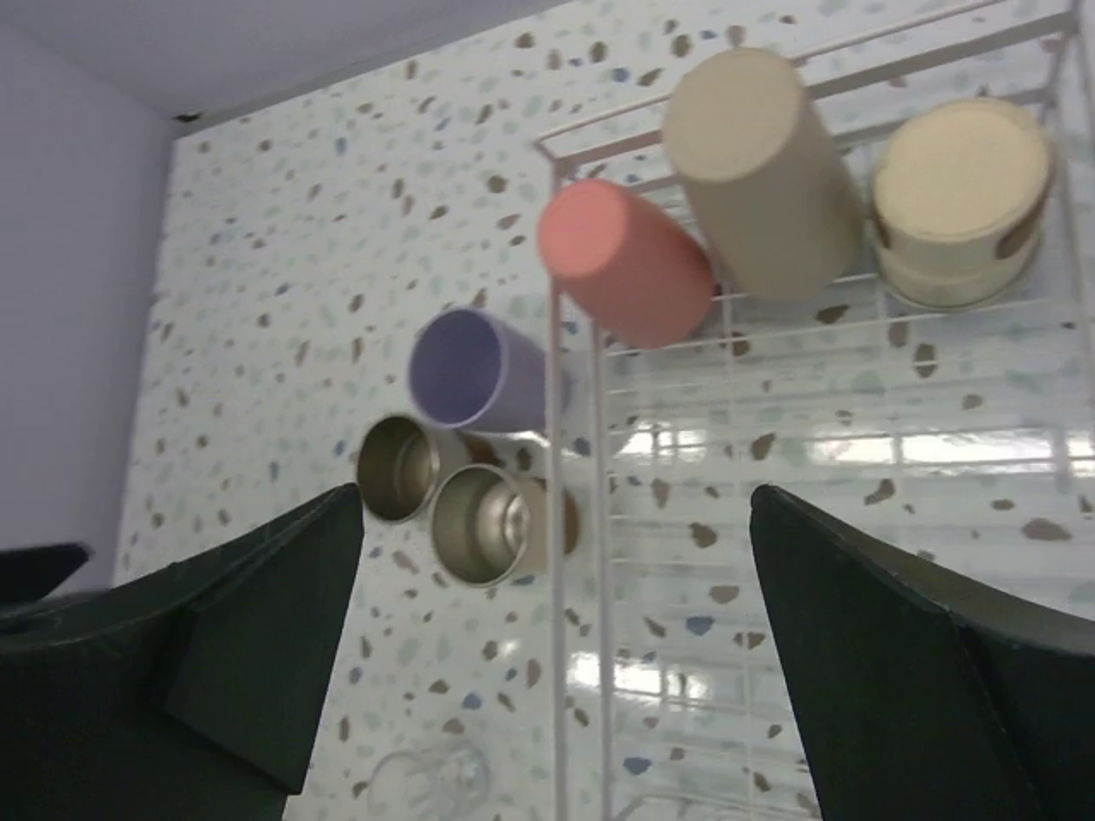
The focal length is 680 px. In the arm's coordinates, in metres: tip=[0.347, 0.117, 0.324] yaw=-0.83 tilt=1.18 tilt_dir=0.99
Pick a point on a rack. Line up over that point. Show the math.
Rack: at (933, 428)
Going straight down, the gripper lands at: (816, 552)
Error right in the image ≈ 0.070 m
Error up in the image ≈ 0.069 m
Image right, in the arm's axes = (cos(yaw), sin(yaw)) = (cos(-0.83), sin(-0.83)) = (0.675, -0.738)
Image up, in the arm's axes = (-sin(yaw), cos(yaw)) = (0.738, 0.675)
Move = error right × image right + error up × image up = 0.070 × (0.675, -0.738) + 0.069 × (0.738, 0.675) = (0.098, -0.005) m
New position = tip + move = (0.347, 0.117) + (0.098, -0.005) = (0.445, 0.112) m
Distance to move = √(0.098² + (-0.005)²) = 0.098 m
Already lined up (within 0.02 m)? 0.098 ≥ 0.02, so no
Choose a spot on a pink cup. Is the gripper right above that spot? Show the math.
Pink cup: at (618, 255)
Going straight down, the gripper lands at: (816, 552)
Error right in the image ≈ -0.052 m
Error up in the image ≈ 0.137 m
Image right, in the arm's axes = (cos(yaw), sin(yaw)) = (cos(-0.83), sin(-0.83)) = (0.675, -0.738)
Image up, in the arm's axes = (-sin(yaw), cos(yaw)) = (0.738, 0.675)
Move = error right × image right + error up × image up = -0.052 × (0.675, -0.738) + 0.137 × (0.738, 0.675) = (0.066, 0.131) m
New position = tip + move = (0.347, 0.117) + (0.066, 0.131) = (0.413, 0.248) m
Distance to move = √(0.066² + 0.131²) = 0.147 m
Lined up (within 0.02 m)? 0.147 ≥ 0.02, so no
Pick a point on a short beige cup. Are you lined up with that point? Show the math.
Short beige cup: at (765, 178)
Going straight down, the gripper lands at: (816, 552)
Error right in the image ≈ 0.024 m (measured in the arm's xy plane; from this camera angle, the point appears left of the landing spot)
Error up in the image ≈ 0.145 m
Image right, in the arm's axes = (cos(yaw), sin(yaw)) = (cos(-0.83), sin(-0.83)) = (0.675, -0.738)
Image up, in the arm's axes = (-sin(yaw), cos(yaw)) = (0.738, 0.675)
Move = error right × image right + error up × image up = 0.024 × (0.675, -0.738) + 0.145 × (0.738, 0.675) = (0.123, 0.080) m
New position = tip + move = (0.347, 0.117) + (0.123, 0.080) = (0.470, 0.197) m
Distance to move = √(0.123² + 0.080²) = 0.147 m
Lined up (within 0.02 m)? 0.147 ≥ 0.02, so no
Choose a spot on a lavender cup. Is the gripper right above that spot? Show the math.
Lavender cup: at (476, 372)
Going straight down, the gripper lands at: (816, 552)
Error right in the image ≈ -0.207 m
Error up in the image ≈ 0.127 m
Image right, in the arm's axes = (cos(yaw), sin(yaw)) = (cos(-0.83), sin(-0.83)) = (0.675, -0.738)
Image up, in the arm's axes = (-sin(yaw), cos(yaw)) = (0.738, 0.675)
Move = error right × image right + error up × image up = -0.207 × (0.675, -0.738) + 0.127 × (0.738, 0.675) = (-0.046, 0.238) m
New position = tip + move = (0.347, 0.117) + (-0.046, 0.238) = (0.301, 0.355) m
Distance to move = √((-0.046)² + 0.238²) = 0.242 m
Lined up (within 0.02 m)? 0.242 ≥ 0.02, so no
